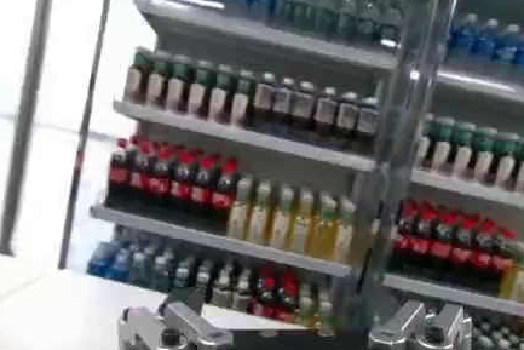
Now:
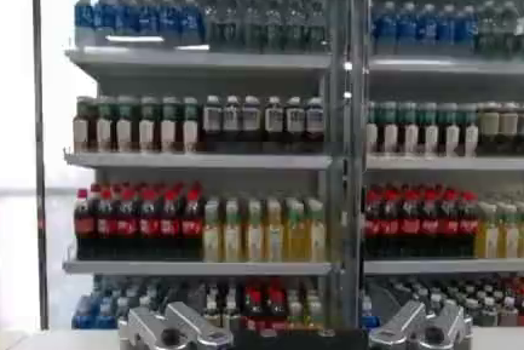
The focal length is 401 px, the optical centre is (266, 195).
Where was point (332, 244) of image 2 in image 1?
[356, 248]
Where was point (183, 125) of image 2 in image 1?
[234, 97]
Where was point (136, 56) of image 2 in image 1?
[201, 17]
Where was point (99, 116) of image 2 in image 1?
[153, 71]
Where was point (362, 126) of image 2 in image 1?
[414, 137]
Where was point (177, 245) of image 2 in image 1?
[203, 214]
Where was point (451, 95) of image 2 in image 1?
[514, 124]
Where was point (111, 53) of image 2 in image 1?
[178, 10]
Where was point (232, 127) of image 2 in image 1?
[282, 110]
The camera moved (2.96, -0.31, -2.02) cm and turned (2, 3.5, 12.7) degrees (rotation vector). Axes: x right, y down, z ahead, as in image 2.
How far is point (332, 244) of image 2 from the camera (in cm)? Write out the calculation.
Match in image 1: (356, 248)
Lens distortion: small
Corrected for the turn = (356, 248) rotated by (-2, -3.5, -12.7) degrees = (342, 243)
Disparity in x = 342 − 332 = 10 px
Pixels from centre = 342 − 266 = 76 px
Depth = (focal length × move right − pixels from centre × move ahead) / disparity = (401 × 2.96 − 76 × (-2.02)) / 10 = (1186.96 − (-153.52)) / 10 = 1340.48 / 10 = 134.0 cm
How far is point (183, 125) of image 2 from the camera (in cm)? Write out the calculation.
Match in image 1: (234, 97)
Lens distortion: small
Corrected for the turn = (234, 97) rotated by (-2, -3.5, -12.7) degrees = (190, 123)
Disparity in x = 190 − 183 = 7 px, too small to triangulate
Depth by eye ≈ 136.5 cm
